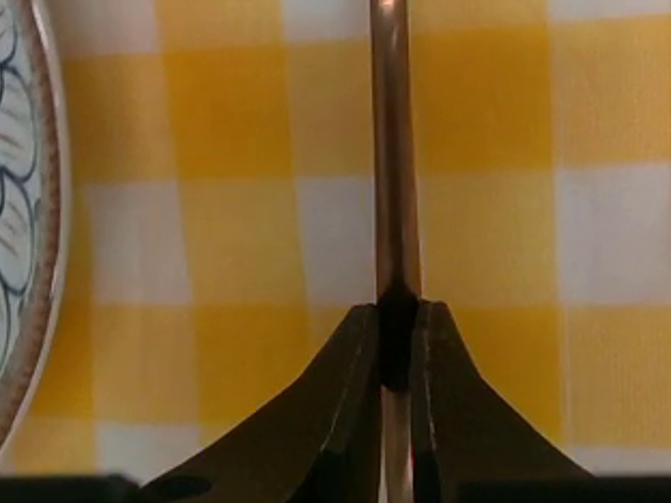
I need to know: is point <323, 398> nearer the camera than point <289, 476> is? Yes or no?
no
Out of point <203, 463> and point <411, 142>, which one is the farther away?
point <411, 142>
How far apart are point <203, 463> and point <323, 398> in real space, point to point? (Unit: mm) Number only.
20
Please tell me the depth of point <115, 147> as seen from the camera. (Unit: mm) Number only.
177
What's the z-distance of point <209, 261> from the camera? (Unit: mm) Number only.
178
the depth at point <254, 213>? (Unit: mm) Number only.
173
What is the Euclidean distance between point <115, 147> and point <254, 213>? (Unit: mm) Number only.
32
